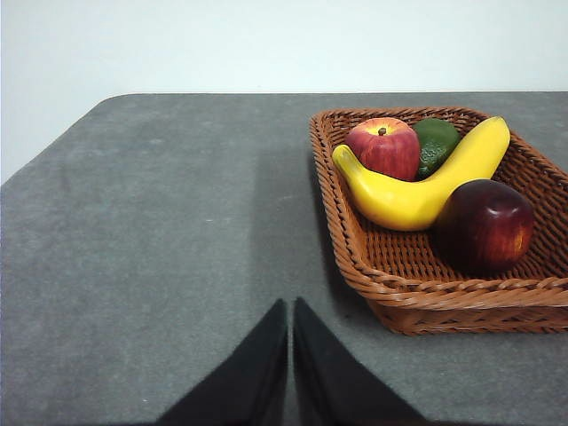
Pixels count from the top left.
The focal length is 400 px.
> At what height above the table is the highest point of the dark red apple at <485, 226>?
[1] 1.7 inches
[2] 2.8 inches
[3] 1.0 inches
2
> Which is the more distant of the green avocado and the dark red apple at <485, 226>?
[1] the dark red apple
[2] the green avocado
2
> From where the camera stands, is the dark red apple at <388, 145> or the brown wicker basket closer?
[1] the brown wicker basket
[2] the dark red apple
1
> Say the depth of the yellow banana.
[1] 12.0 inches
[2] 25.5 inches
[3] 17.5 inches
1
